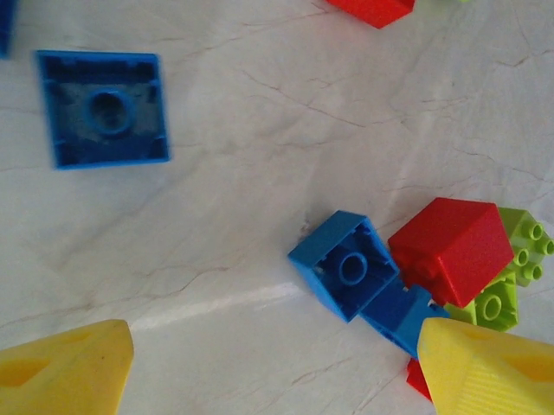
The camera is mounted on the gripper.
If y increases upward from the bottom of the image, is the y of the blue brick at pixel (396, 313) minus the y of the blue lego at pixel (102, 95) negative or positive?
(A) positive (B) negative

B

Suppose the blue lego at pixel (102, 95) and the blue brick at pixel (396, 313) were shifted, keeping their distances from the camera, so it looked straight through both. Which would be at the back, the blue lego at pixel (102, 95) or the blue brick at pixel (396, 313)?
(A) the blue lego (B) the blue brick

B

Looking at this photo, which side of the blue lego at pixel (102, 95) holds the blue brick at pixel (396, 313), left or right?
(A) right (B) left

A

If the robot visits the blue brick at pixel (396, 313) first and then the blue lego at pixel (102, 95), which way does it travel between them, left or right?
(A) right (B) left

B

If the gripper ignored the item closer to the image's top edge, which of the blue lego at pixel (102, 95) or the blue brick at pixel (396, 313) would it pick?
(A) the blue lego (B) the blue brick

B

